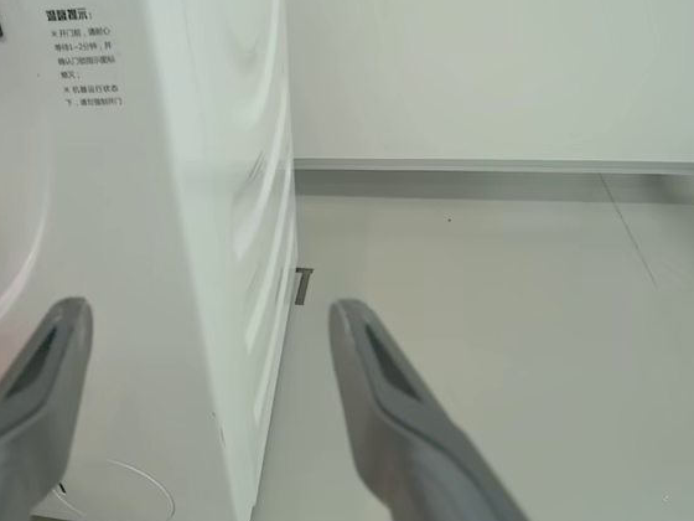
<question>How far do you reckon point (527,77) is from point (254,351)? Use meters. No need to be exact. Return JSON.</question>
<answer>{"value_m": 0.62}</answer>
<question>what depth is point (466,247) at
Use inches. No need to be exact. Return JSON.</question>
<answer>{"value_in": 38}</answer>
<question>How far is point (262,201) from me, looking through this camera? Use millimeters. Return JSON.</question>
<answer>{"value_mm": 555}</answer>
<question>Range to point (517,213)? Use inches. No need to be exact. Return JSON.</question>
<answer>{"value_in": 41}</answer>
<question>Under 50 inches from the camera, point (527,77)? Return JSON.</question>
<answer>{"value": true}</answer>
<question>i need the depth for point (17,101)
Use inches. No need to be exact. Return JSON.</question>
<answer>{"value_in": 12}</answer>
